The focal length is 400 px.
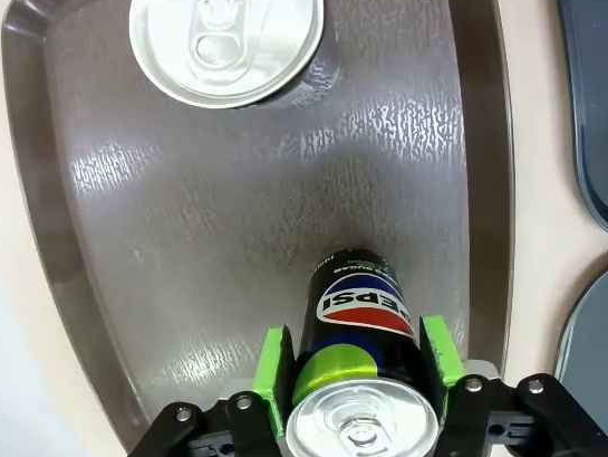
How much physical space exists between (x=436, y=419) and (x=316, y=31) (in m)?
0.114

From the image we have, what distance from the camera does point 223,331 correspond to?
10.10 inches

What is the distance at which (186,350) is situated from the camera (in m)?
0.265

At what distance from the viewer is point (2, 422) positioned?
0.357m

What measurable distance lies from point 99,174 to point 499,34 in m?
0.242

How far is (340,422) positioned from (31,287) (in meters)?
0.279

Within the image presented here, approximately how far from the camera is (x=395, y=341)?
130 mm

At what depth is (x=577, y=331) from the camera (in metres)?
0.231

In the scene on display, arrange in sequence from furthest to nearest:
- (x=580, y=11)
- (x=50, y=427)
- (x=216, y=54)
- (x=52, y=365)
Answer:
(x=50, y=427), (x=52, y=365), (x=580, y=11), (x=216, y=54)

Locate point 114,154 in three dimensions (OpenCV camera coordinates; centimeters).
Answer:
(-11.7, -4.5, 22.8)

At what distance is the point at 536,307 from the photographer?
0.230 metres

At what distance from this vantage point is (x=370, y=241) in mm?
227

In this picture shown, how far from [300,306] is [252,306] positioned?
3.0 cm

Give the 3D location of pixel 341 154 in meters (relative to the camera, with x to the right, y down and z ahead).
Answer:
(0.020, -0.039, 0.214)

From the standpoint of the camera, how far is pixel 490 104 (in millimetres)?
187

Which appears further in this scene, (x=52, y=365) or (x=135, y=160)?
(x=52, y=365)

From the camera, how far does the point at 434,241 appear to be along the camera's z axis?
22.2cm

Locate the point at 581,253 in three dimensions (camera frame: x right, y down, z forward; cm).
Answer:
(17.6, 1.6, 21.5)

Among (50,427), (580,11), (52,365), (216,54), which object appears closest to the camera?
(216,54)

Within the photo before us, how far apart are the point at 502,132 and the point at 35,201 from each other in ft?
0.924

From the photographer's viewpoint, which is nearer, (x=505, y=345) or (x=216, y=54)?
(x=216, y=54)

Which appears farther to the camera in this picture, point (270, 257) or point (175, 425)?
point (270, 257)

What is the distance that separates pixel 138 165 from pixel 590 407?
1.258ft
